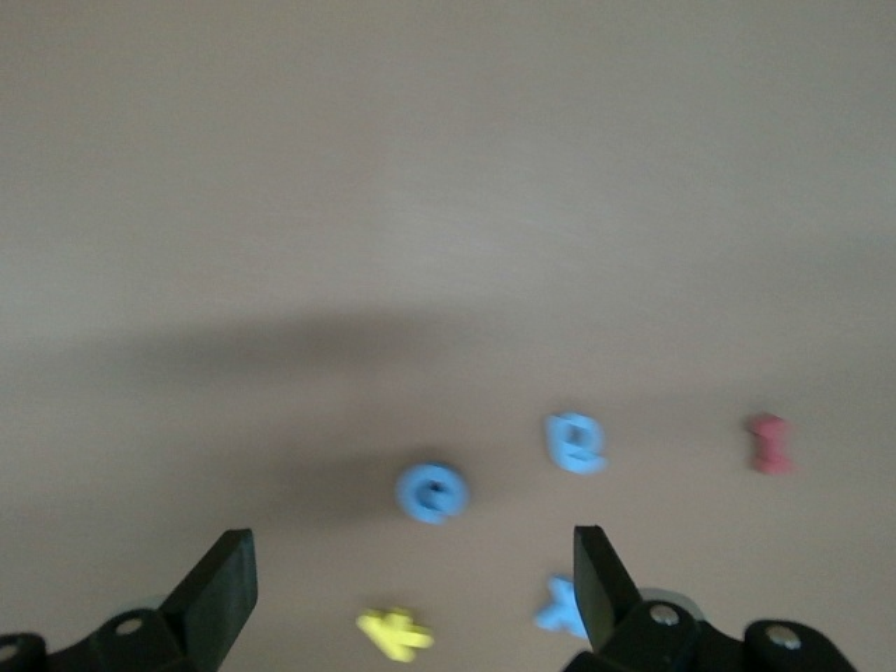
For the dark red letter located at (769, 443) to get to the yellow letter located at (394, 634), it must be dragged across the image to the left.
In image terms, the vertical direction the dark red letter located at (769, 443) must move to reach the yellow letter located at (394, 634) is down.
